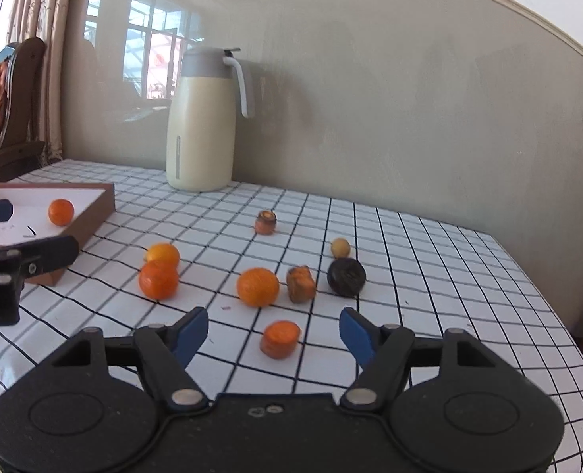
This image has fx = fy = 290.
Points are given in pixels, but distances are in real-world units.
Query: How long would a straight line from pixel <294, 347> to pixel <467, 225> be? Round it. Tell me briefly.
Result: They're about 55 centimeters apart.
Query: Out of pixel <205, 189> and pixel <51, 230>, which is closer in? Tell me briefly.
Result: Pixel <51, 230>, I think.
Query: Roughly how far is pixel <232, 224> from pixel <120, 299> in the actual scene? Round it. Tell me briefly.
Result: Somewhere around 21 centimeters.
